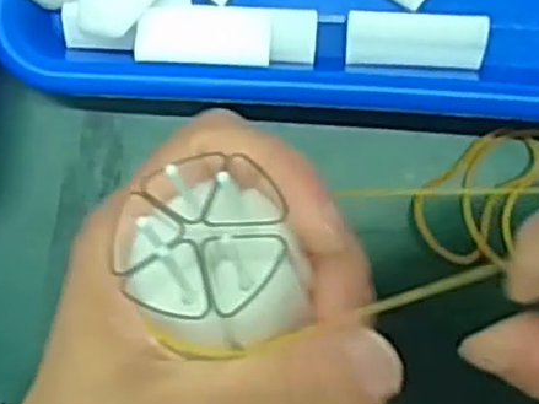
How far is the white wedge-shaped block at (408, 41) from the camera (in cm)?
27.8
